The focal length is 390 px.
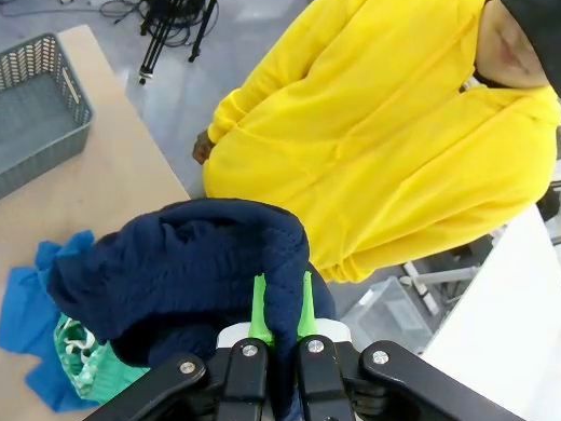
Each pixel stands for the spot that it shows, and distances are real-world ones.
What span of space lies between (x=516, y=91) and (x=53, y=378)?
2.771 feet

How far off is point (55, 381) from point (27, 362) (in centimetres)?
6.0

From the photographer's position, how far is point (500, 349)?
3.680 feet

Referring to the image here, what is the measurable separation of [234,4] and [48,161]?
192.2 cm

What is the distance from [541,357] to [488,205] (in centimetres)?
116.8

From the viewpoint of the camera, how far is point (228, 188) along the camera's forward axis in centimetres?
84.5

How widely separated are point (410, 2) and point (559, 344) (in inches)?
88.90

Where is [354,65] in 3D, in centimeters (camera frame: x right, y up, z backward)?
(10.8, 21.7, -55.2)

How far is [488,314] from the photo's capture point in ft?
3.72

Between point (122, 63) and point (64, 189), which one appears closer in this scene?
point (64, 189)

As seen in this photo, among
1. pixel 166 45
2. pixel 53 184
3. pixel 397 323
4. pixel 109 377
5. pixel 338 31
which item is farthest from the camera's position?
pixel 397 323

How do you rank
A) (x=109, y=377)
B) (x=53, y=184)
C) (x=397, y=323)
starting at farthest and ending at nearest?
(x=397, y=323) > (x=53, y=184) > (x=109, y=377)

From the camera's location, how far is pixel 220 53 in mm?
1987

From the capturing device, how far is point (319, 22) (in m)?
0.59

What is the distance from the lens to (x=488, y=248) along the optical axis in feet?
6.39

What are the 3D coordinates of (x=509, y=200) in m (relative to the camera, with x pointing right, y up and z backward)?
(0.344, 0.014, -0.522)

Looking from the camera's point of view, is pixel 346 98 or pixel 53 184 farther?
pixel 53 184

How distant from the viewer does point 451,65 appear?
0.47 m

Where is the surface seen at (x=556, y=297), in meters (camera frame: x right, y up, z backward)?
(1.208, -0.393, -1.404)

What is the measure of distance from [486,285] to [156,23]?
6.336 feet

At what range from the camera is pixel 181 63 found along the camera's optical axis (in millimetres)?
1861

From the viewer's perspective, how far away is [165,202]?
0.75m

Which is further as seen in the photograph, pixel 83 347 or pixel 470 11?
pixel 83 347
